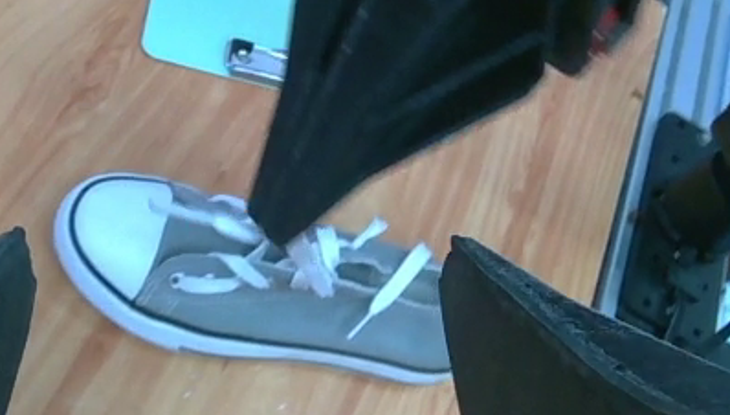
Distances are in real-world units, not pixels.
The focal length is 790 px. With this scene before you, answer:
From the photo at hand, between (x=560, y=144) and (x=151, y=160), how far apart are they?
1.049 ft

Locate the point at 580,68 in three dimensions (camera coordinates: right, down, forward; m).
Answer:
(0.051, -0.034, 0.200)

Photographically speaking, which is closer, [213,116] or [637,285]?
[213,116]

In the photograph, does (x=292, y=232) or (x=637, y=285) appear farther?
(x=637, y=285)

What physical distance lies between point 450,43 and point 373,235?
273 millimetres

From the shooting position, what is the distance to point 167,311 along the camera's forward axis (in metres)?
0.419

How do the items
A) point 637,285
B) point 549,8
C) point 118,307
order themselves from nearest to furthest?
point 549,8
point 118,307
point 637,285

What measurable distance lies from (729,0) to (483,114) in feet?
2.343

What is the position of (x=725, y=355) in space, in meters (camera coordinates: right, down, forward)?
(0.248, 0.102, 0.604)

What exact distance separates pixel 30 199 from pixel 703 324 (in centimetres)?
46.5

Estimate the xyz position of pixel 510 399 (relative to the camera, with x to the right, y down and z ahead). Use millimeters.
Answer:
(20, 27, 117)

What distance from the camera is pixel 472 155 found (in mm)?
597

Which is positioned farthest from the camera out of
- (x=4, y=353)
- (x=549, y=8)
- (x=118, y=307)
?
(x=118, y=307)

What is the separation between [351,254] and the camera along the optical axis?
0.434 metres

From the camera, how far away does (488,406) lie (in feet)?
0.410

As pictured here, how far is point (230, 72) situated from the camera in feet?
1.771

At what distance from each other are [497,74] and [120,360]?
11.95 inches

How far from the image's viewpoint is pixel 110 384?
419 mm

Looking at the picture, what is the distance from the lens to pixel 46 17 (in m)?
0.501

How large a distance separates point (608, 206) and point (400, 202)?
17.4cm

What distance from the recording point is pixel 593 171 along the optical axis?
638mm

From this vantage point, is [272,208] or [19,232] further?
[272,208]

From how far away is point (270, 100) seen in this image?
546 mm
